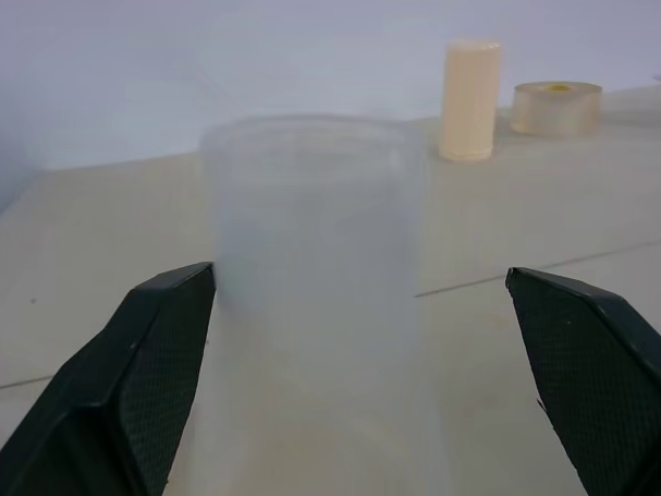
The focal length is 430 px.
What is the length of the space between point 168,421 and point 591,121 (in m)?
0.62

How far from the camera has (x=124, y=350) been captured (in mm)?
61

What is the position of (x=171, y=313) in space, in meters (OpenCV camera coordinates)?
(-0.027, 0.011, 0.072)

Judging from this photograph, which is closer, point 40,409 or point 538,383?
point 40,409

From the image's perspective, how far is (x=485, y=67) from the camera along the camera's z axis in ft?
1.45

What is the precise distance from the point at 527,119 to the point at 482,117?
11.9cm

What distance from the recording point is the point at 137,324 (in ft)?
0.22

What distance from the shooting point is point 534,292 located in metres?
0.09

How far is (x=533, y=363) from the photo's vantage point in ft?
0.30

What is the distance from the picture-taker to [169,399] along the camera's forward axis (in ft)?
0.23

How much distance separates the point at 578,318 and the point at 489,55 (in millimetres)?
438

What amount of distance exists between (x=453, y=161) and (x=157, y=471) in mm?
470

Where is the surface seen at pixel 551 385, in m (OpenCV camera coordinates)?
(0.042, 0.026, 0.081)

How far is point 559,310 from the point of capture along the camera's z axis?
0.261 feet

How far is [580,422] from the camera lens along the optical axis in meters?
0.07

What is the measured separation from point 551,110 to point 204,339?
1.861 feet

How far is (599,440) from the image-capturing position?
6.7cm

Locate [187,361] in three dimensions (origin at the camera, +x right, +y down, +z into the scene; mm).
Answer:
(-26, 21, 78)
